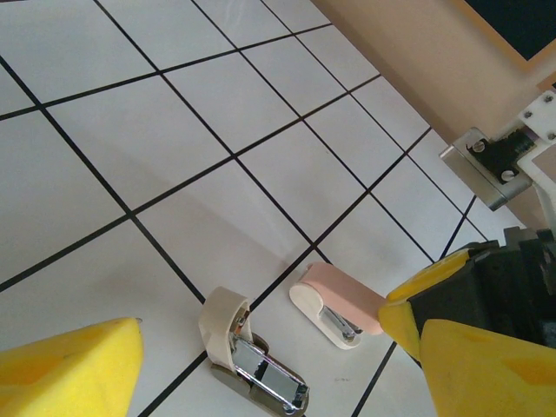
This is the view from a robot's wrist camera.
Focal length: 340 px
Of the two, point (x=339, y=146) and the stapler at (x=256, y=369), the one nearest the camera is the stapler at (x=256, y=369).
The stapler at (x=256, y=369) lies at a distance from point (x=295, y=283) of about 6.5 cm.
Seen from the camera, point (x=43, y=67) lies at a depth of 25.1 cm.
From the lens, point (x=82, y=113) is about 24.8 cm away.
